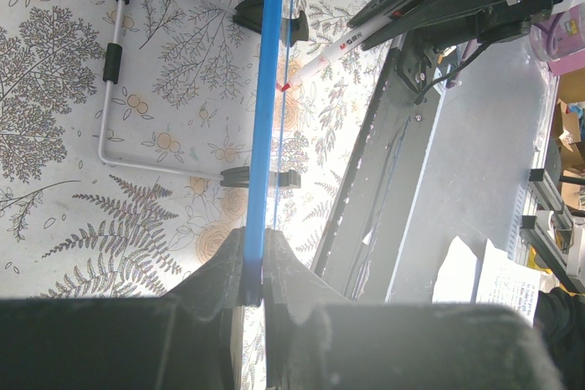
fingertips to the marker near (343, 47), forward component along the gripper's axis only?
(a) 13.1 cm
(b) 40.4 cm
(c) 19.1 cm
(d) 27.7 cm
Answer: (a) 13.1 cm
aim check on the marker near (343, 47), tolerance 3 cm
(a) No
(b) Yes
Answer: (a) No
